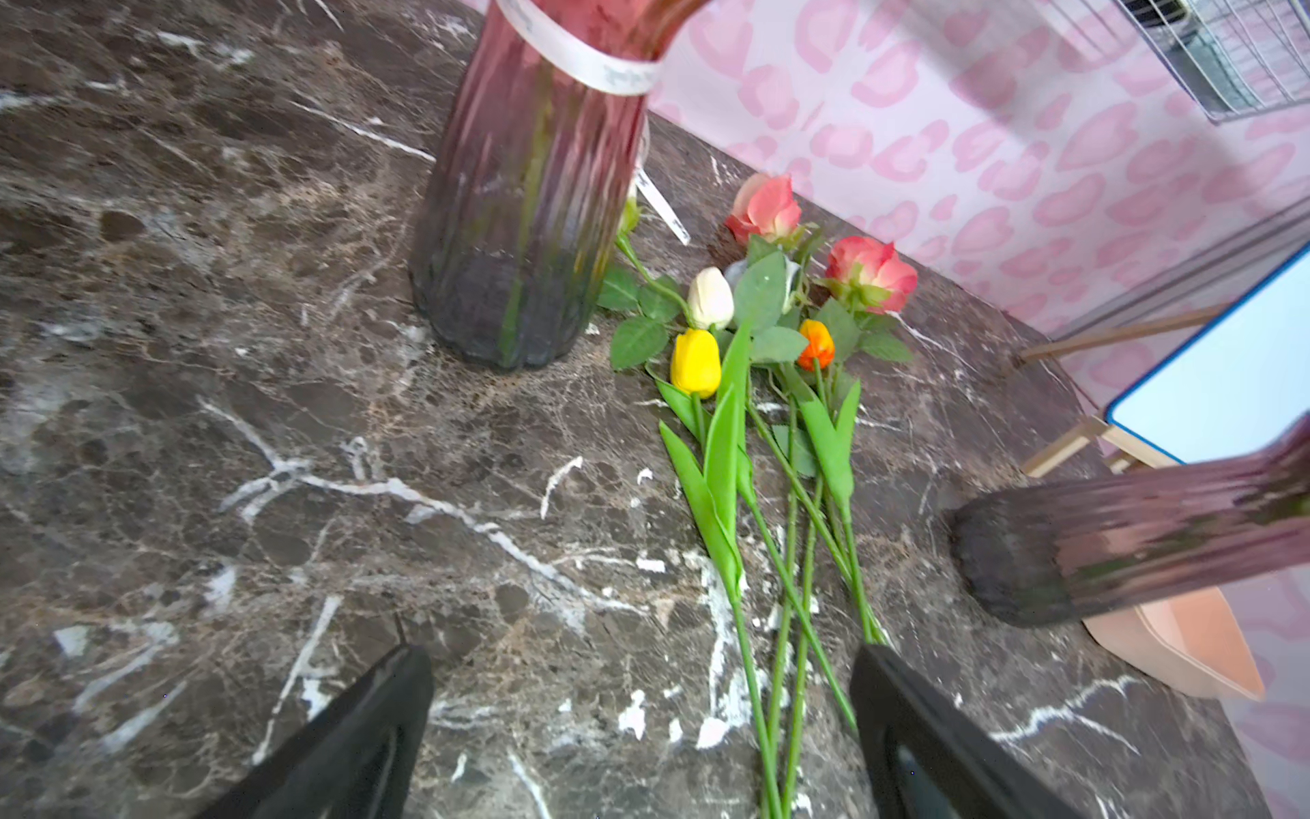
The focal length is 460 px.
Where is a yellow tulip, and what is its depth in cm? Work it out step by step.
Location: (693, 370)
Opposite edges: (691, 394), (704, 330)
Size in the image = √((704 − 691)² + (394 − 330)²) = 65 px
Actual size ≈ 4.2 cm
Distance from the camera = focal length × actual size / size in the image = 460 × 4.2 / 65 = 29.7 cm
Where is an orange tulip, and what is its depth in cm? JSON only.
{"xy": [821, 351], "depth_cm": 36.9}
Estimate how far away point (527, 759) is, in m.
0.200
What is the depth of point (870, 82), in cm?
47.2
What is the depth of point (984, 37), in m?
0.438
